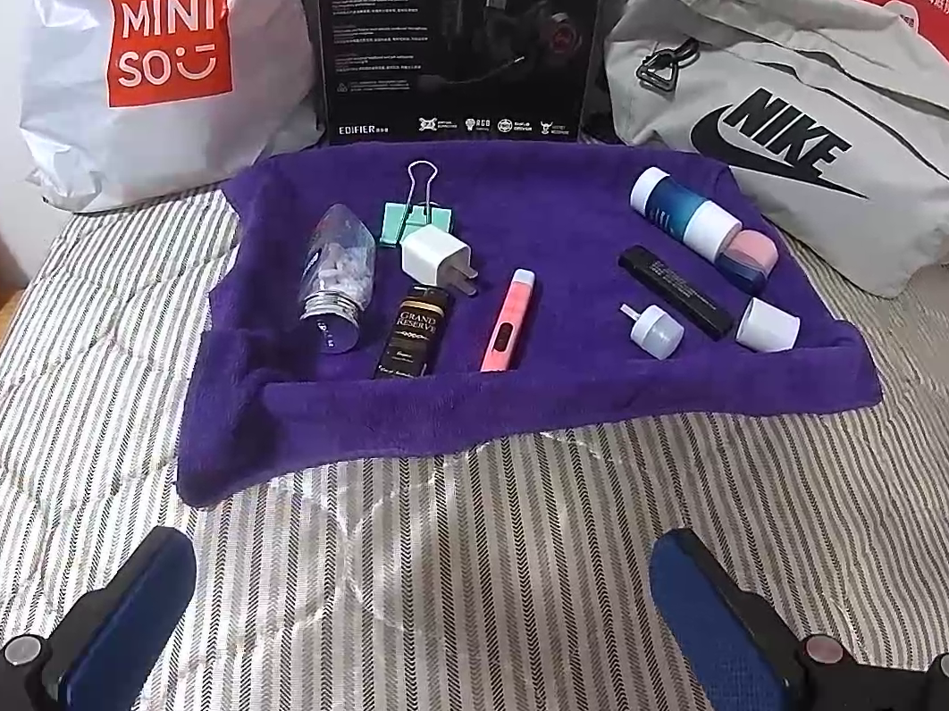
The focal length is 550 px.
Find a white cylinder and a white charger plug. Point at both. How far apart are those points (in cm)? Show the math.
White cylinder: at (768, 324), depth ~ 26.1 cm
White charger plug: at (433, 255), depth ~ 28.6 cm
Offset in the image plane ~ 18.9 cm
Depth offset = 28.6 - 26.1 = 2.5 cm
Total distance = sqrt(offset in the image plane**2 + depth offset**2) = sqrt(18.9**2 + 2.5**2) = 19.1 cm
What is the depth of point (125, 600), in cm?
7.4
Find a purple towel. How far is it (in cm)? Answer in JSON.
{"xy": [521, 406], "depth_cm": 23.4}
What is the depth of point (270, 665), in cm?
18.6
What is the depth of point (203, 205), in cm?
37.8
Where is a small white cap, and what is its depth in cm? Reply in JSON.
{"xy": [654, 327], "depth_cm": 26.4}
